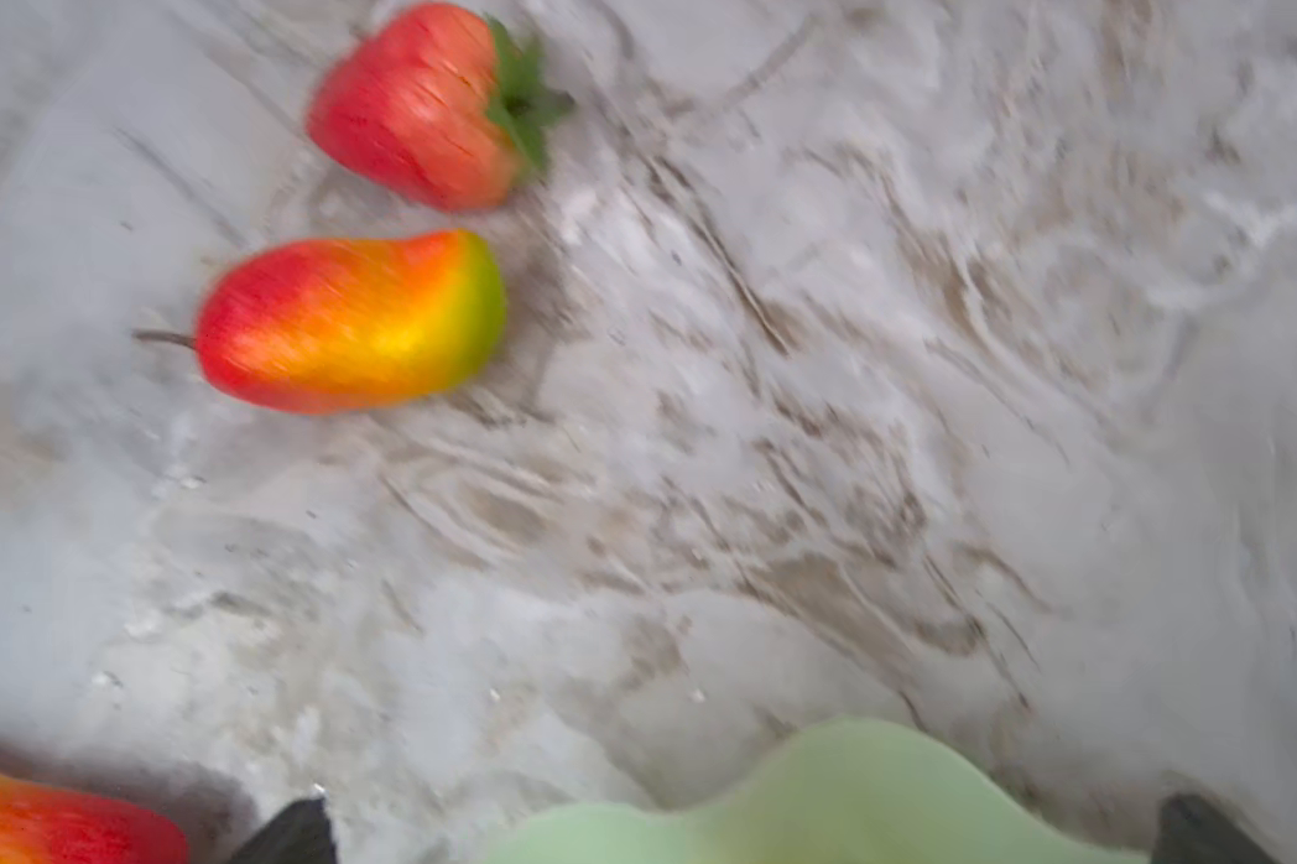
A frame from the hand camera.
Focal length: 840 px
Which way sideways should the red strawberry at (x=431, y=113) move so that it sits halfway across the photo horizontally? right
Would the red strawberry at (x=431, y=113) be narrow enough to fit between fingers spread 0.044 metres apart? no
